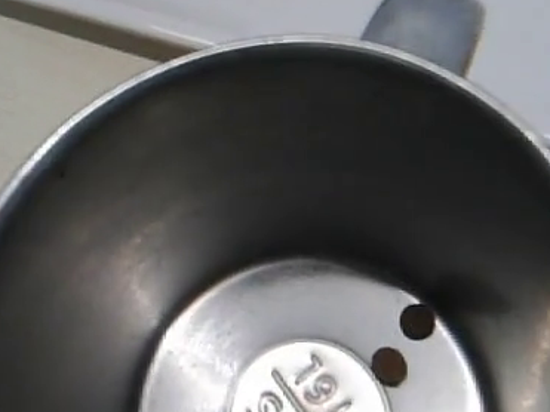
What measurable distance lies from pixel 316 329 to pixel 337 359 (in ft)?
0.034

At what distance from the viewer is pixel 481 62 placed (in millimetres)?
201

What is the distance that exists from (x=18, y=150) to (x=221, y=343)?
0.115 m

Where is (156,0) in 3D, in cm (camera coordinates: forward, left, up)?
(22.4, 3.7, 6.3)

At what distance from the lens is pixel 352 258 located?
121 millimetres

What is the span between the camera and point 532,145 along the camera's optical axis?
0.290ft

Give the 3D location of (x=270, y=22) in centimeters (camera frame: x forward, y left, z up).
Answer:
(21.5, 0.1, 5.4)

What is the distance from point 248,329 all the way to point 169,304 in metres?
0.021

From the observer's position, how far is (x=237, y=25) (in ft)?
0.704

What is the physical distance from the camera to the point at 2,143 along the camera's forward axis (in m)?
0.210

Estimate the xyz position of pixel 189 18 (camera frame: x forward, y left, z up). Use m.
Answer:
(0.217, 0.026, 0.056)

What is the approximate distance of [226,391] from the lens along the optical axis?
8.6 cm

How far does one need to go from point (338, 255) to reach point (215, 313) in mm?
23

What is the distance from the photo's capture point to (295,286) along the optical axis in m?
0.122

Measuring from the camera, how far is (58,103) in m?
0.214

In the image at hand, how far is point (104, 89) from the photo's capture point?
214mm

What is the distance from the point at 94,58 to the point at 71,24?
0.054 feet
